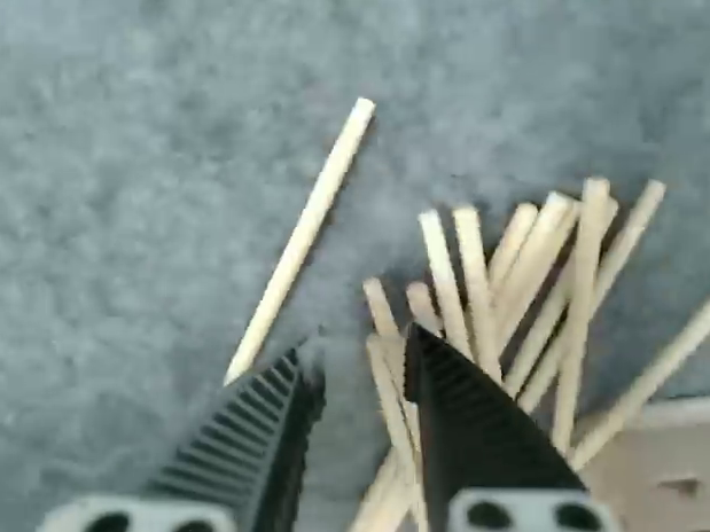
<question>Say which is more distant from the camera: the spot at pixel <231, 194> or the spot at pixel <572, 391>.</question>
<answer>the spot at pixel <572, 391></answer>
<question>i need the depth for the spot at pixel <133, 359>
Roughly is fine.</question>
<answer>around 157 millimeters</answer>
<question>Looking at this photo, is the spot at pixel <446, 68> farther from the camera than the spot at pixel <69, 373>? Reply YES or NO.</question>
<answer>NO</answer>
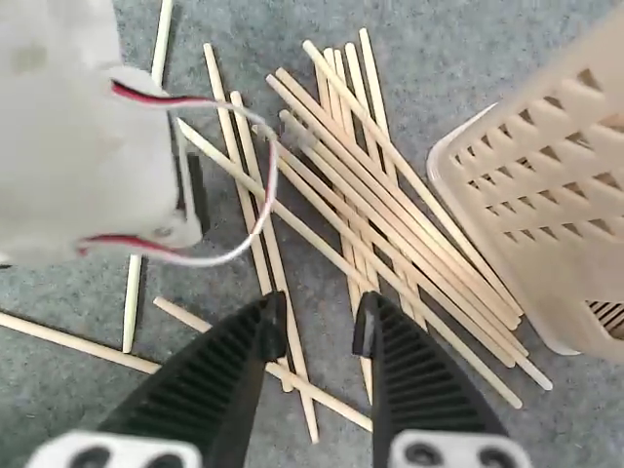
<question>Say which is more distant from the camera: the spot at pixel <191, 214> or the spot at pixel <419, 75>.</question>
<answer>the spot at pixel <419, 75></answer>
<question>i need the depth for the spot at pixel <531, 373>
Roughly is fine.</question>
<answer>around 246 millimeters</answer>
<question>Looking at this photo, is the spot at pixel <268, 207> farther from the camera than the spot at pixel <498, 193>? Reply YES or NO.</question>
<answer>YES</answer>
